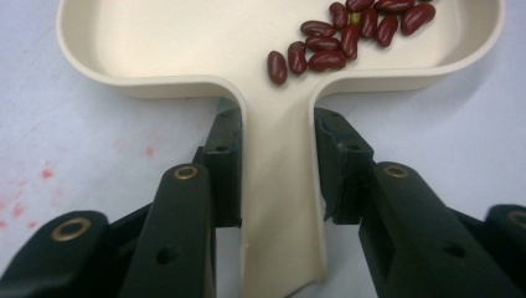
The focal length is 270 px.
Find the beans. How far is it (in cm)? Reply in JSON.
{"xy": [347, 31], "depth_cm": 10.2}
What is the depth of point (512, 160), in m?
0.104
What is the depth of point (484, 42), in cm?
8.9
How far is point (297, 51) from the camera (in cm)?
10.2
